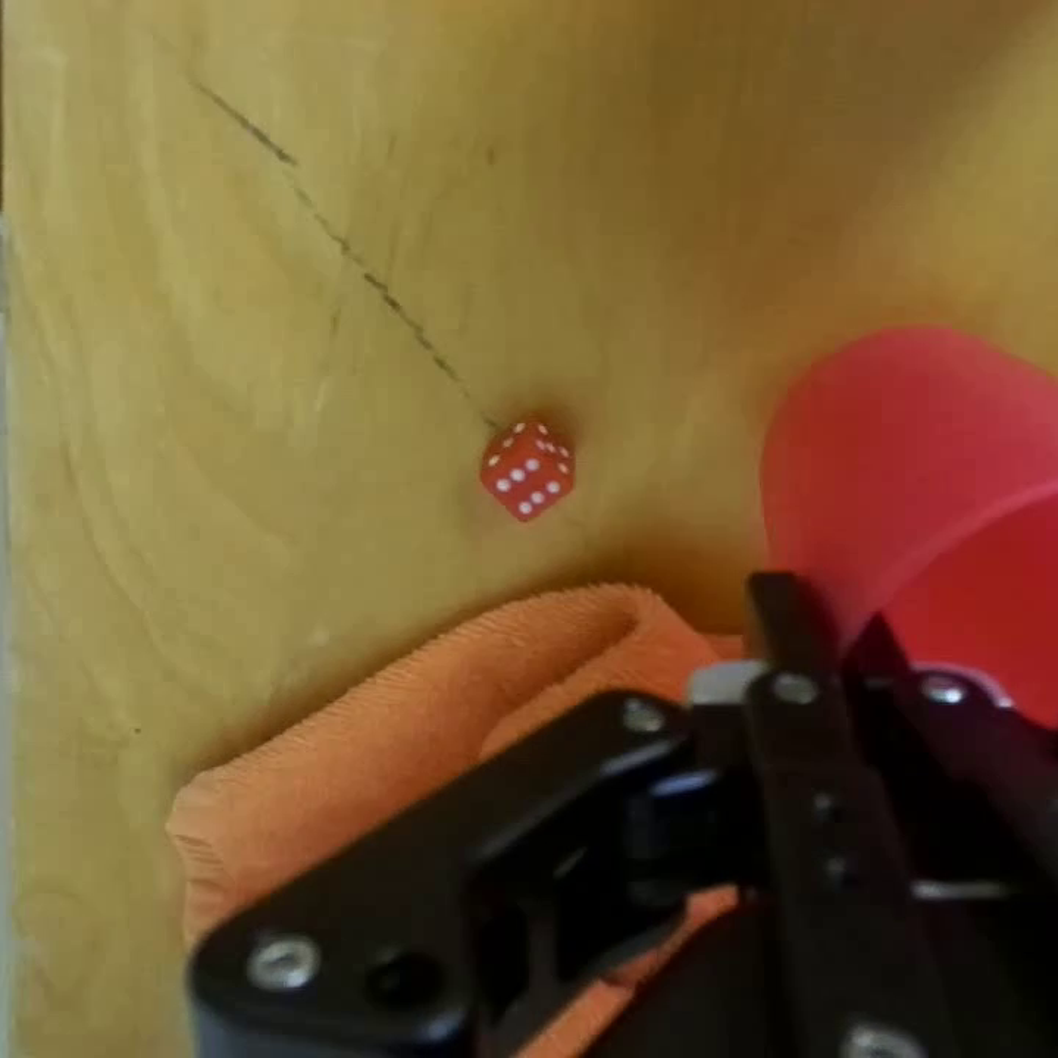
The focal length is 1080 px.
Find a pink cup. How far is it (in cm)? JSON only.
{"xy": [954, 425], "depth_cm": 16.2}
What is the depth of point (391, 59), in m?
0.198
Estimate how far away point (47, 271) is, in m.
0.219
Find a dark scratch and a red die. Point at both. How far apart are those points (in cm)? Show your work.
Dark scratch: at (387, 296), depth ≈ 22.3 cm
Red die: at (528, 468), depth ≈ 22.9 cm
Difference across the image ≈ 4.5 cm
Depth difference = 22.9 − 22.3 = 0.6 cm
Distance = √(difference across the image² + depth difference²) = √(4.5² + 0.6²) = 4.5 cm
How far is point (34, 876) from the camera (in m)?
0.323
